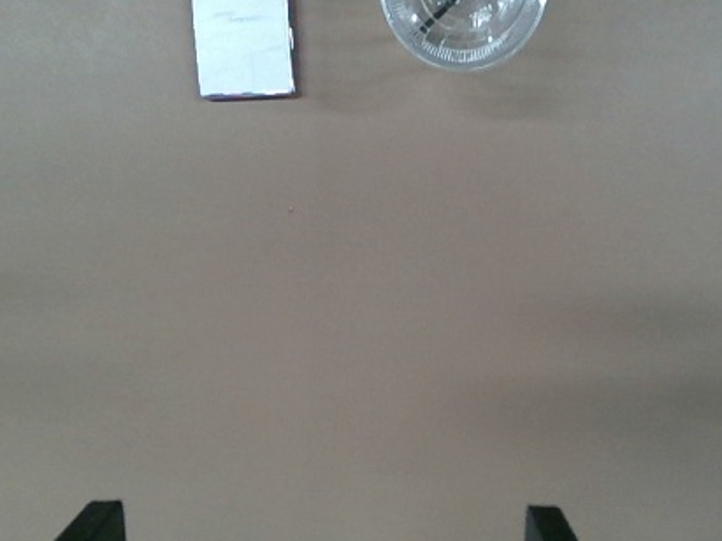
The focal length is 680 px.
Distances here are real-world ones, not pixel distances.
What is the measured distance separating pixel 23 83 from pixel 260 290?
25.6 cm

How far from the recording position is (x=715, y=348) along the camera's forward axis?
575mm

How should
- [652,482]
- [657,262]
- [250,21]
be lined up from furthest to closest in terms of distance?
[652,482]
[657,262]
[250,21]

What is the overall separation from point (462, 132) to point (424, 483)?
0.313 meters

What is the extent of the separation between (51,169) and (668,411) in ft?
1.864

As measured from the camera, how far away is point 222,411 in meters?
0.609

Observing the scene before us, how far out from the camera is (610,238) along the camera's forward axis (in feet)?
1.837

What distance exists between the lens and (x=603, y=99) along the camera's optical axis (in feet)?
1.764

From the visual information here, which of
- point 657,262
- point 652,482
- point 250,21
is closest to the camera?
point 250,21

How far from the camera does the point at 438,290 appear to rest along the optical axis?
1.891ft

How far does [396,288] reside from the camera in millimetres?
578

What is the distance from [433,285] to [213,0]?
0.284 metres

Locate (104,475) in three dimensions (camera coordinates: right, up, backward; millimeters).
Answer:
(-236, -188, -627)

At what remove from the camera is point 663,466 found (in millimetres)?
599

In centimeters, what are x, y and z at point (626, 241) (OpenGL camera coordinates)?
(22.1, 2.4, -56.0)

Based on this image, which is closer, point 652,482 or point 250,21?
point 250,21

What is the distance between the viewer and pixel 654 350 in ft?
1.896

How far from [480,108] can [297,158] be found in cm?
15.3

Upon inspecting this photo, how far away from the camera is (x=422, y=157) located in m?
0.554

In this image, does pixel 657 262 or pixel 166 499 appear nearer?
pixel 657 262

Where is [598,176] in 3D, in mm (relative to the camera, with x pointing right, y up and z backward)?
(194, 77, -550)

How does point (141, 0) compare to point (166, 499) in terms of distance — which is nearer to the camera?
point (141, 0)

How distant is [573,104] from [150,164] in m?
0.348
